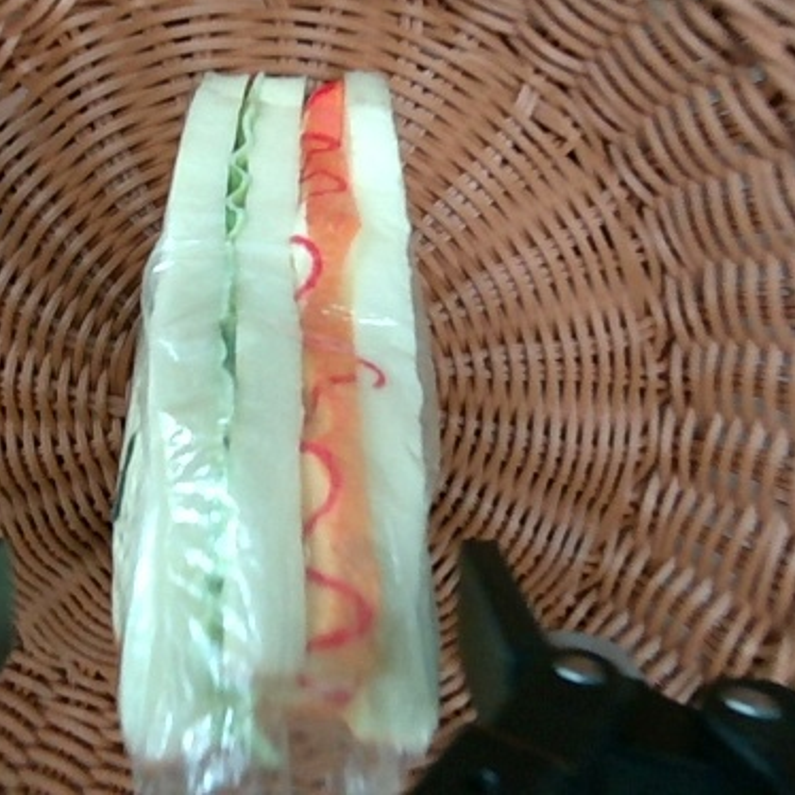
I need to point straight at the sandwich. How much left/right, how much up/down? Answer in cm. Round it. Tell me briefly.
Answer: Move 1 centimetre to the right and 3 centimetres up.
